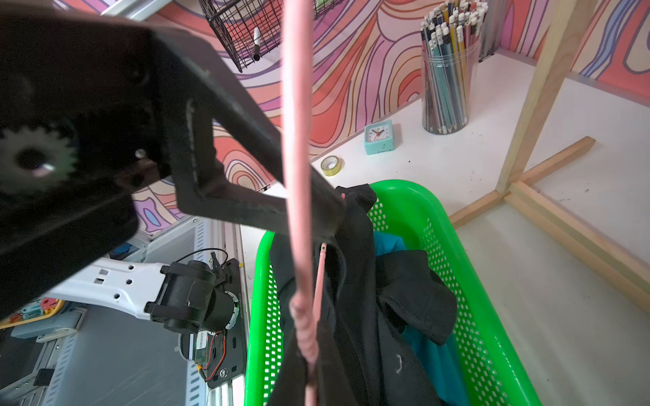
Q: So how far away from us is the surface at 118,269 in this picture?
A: Roughly 29.5cm.
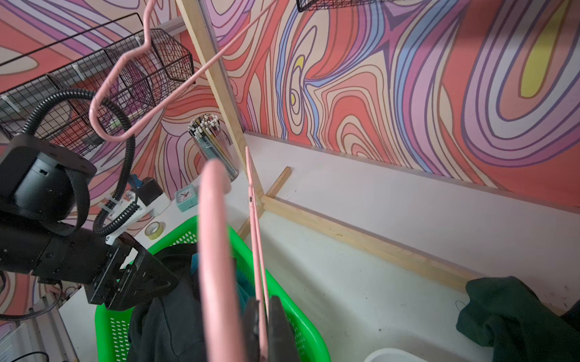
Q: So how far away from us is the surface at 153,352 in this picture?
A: Roughly 29.8cm.
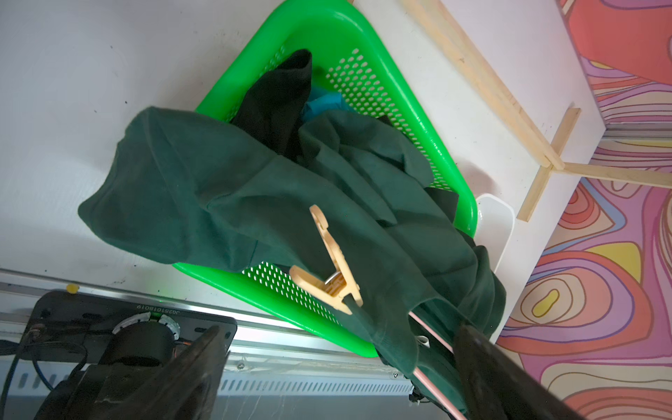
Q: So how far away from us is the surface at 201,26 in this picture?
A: Roughly 23.7cm.
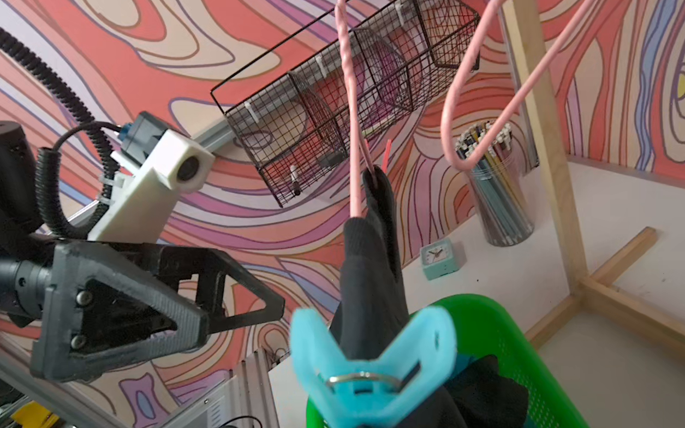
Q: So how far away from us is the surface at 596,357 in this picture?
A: Roughly 40.6cm.
